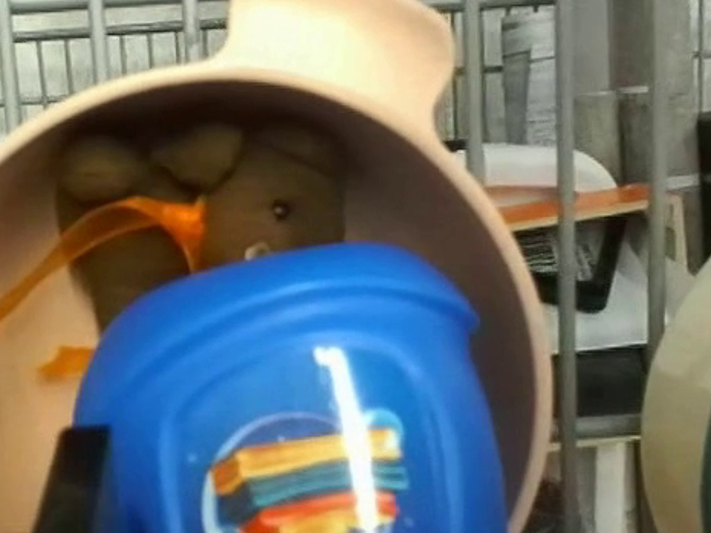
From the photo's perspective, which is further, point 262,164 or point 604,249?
point 604,249

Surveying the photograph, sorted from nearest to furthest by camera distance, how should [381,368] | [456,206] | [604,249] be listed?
[381,368]
[456,206]
[604,249]

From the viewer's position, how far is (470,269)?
20.7 cm

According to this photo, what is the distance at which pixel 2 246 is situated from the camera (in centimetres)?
20.7

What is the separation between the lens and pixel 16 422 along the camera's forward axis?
224 mm

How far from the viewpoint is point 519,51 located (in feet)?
2.678

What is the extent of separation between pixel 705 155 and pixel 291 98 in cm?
67.0

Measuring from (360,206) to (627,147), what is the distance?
2.118 feet

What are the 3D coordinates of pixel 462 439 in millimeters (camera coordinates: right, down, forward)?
(17, 27, 178)

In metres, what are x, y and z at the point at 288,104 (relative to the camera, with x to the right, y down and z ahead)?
(-0.012, -0.028, 0.198)

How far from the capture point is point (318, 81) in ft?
0.616

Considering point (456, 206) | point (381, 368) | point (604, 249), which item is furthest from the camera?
point (604, 249)

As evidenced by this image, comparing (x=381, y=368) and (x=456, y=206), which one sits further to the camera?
(x=456, y=206)

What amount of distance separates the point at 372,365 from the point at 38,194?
0.072m

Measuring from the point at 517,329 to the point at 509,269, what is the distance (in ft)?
0.037

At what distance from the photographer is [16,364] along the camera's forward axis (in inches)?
8.73

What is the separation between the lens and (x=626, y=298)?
2.060ft

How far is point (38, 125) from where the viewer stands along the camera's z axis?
0.613 feet

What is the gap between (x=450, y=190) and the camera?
0.197m

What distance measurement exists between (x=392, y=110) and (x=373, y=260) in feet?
0.082

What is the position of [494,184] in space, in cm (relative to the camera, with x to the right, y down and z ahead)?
(7.8, -4.6, 66.1)
